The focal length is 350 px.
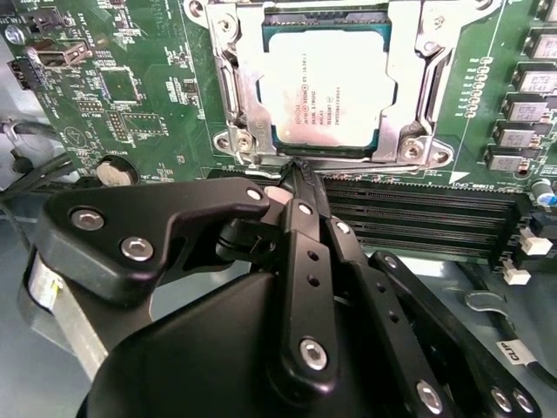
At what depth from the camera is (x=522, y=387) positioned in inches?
3.48

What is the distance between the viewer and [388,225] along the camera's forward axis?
170 mm

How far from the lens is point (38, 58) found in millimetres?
139

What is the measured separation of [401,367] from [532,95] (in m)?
0.104

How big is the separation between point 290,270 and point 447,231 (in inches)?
4.31

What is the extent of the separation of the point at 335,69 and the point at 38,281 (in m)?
0.107

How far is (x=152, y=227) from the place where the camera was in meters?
0.080

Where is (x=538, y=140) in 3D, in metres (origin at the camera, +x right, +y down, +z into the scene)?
(0.098, -0.025, 0.128)

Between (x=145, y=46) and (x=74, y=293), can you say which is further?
(x=145, y=46)

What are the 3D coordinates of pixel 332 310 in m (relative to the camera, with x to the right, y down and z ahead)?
(0.013, 0.024, 0.078)

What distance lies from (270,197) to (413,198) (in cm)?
7.0

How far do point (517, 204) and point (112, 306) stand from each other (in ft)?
0.497

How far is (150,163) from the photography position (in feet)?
0.598

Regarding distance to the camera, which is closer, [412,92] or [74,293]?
[74,293]

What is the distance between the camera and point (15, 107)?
0.649ft

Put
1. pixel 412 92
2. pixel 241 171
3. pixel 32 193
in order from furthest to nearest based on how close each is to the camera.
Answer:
pixel 32 193
pixel 241 171
pixel 412 92

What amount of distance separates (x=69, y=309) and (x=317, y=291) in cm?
5.3

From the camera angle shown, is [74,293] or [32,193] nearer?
[74,293]

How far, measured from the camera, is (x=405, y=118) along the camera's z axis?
0.128m

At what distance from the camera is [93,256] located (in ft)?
0.219

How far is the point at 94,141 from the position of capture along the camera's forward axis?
181 mm

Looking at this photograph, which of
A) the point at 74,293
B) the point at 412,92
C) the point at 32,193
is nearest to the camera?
the point at 74,293

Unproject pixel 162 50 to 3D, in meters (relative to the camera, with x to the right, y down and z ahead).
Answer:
(-0.047, -0.063, 0.139)
